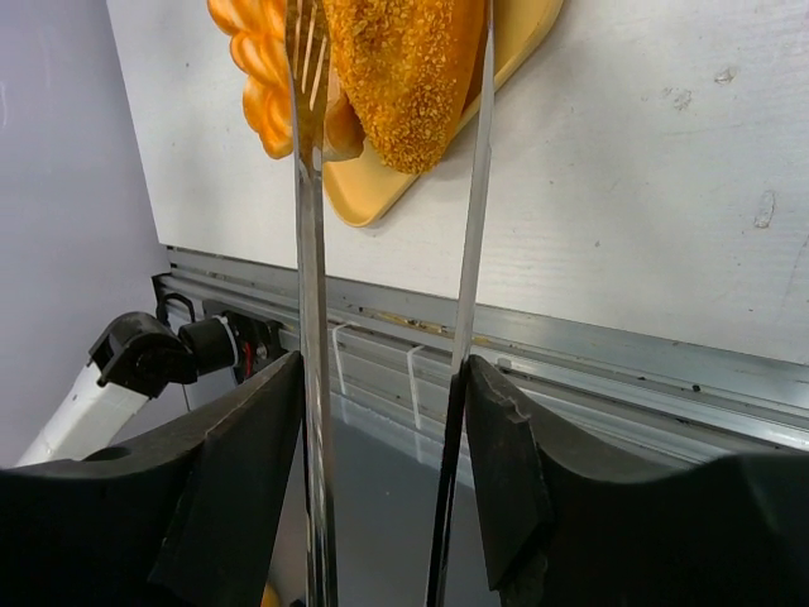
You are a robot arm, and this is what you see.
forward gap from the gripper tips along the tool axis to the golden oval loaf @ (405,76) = 13.7 cm
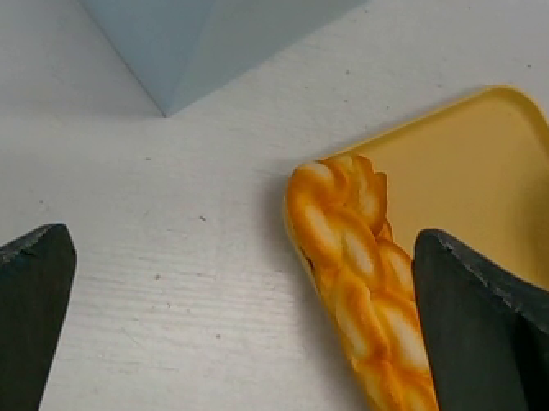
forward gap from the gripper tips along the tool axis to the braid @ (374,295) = 9.1 cm
